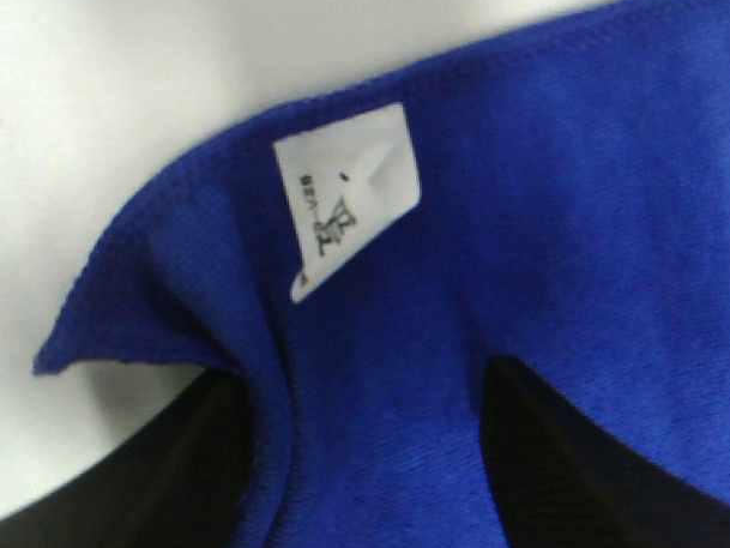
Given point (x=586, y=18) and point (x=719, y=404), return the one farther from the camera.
Point (x=719, y=404), it's more distant.

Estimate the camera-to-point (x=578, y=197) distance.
Roughly 4.8in from the viewpoint.

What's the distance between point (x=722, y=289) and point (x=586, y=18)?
Around 2.7in, point to point.

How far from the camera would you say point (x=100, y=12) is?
Roughly 4.0in.

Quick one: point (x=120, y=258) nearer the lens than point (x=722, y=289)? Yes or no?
Yes.

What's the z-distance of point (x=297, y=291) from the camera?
The depth is 4.5in.

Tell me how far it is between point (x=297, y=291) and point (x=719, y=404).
I get 4.1in.

